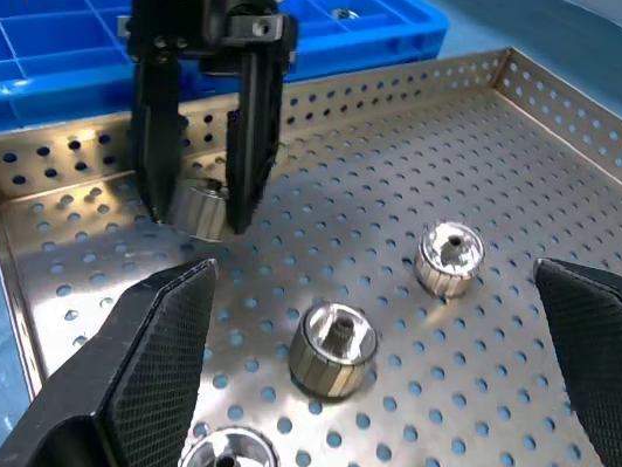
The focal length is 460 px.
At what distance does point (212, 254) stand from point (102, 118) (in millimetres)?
91

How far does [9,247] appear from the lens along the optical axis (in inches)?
8.54

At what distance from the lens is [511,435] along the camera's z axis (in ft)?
0.630

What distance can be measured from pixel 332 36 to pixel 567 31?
0.402 meters

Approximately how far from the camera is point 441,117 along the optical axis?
1.182ft

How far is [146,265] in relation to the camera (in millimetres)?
222

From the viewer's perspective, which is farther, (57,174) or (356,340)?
(57,174)

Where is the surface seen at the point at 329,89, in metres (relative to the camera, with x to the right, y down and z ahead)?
(0.012, -0.097, 0.307)

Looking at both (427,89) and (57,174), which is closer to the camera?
(57,174)

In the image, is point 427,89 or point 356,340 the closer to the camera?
point 356,340

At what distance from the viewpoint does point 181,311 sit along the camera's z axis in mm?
81

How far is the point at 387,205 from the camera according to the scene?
0.280 meters

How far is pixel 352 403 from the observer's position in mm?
192

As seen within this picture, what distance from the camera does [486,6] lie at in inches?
22.16

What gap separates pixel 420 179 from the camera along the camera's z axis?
0.302 meters

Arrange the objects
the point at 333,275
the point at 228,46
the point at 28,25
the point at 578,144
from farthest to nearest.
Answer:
the point at 578,144 → the point at 28,25 → the point at 333,275 → the point at 228,46

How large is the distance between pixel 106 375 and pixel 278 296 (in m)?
0.162

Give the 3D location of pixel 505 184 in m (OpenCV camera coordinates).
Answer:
(0.135, -0.034, 0.314)

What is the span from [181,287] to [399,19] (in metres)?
0.381

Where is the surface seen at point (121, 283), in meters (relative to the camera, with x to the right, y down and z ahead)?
(-0.087, 0.023, 0.213)

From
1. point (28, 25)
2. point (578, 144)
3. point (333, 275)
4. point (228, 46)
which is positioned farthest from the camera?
point (578, 144)

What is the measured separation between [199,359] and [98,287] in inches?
5.57

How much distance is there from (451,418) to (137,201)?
0.189m
